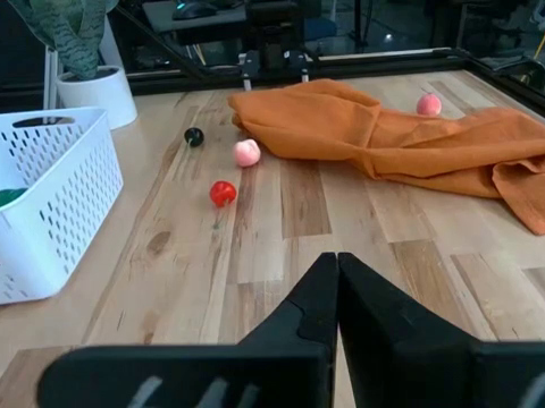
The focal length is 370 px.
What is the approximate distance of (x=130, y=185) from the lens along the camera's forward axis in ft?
1.42

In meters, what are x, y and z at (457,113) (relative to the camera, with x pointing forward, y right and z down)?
(0.509, 0.264, -0.130)

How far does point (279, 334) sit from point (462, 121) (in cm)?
42.1

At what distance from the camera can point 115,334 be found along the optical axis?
0.26 metres

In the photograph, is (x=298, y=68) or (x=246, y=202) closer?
(x=246, y=202)

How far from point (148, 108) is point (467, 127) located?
1.658 ft

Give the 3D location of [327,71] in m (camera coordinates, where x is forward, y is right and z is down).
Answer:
(0.716, 0.108, -0.259)

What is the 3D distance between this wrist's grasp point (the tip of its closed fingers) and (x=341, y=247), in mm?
204

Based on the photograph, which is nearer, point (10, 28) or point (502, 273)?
point (502, 273)

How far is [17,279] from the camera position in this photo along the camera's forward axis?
278 millimetres

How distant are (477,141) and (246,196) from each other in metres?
0.25

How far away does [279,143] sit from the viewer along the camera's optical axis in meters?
0.43

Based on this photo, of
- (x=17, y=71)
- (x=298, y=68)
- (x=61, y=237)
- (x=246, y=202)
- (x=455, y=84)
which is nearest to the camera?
(x=61, y=237)

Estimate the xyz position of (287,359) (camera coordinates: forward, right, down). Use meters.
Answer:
(0.035, 0.001, 0.015)

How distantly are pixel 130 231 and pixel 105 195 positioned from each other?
0.169 feet

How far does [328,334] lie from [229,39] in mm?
1180

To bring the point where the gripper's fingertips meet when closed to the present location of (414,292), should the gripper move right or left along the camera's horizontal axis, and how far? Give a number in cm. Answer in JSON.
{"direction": "right", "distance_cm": 8.4}

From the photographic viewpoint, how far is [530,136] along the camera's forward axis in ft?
1.14

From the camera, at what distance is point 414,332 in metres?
0.06

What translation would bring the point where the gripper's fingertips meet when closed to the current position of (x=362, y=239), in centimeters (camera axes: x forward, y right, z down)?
(20.4, 5.9, 1.2)

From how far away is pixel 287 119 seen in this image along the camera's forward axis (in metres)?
0.47

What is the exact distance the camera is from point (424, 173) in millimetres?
353

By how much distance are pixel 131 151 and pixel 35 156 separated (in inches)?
4.56

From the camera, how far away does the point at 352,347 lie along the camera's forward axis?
8.3 cm

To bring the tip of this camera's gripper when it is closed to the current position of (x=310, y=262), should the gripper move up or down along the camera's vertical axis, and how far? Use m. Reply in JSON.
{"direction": "down", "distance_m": 0.028}

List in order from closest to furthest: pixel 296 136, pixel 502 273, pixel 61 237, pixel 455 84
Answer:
1. pixel 502 273
2. pixel 61 237
3. pixel 296 136
4. pixel 455 84

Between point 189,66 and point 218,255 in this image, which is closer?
point 218,255
